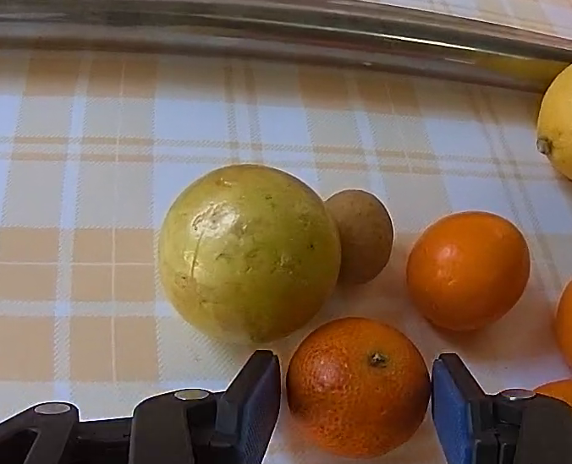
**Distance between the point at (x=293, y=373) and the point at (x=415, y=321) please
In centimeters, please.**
6.3 cm

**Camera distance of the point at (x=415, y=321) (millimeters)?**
194 mm

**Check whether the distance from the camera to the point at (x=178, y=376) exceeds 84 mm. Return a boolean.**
True

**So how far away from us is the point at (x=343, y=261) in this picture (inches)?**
7.2 in

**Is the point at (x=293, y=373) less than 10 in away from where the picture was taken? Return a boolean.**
True

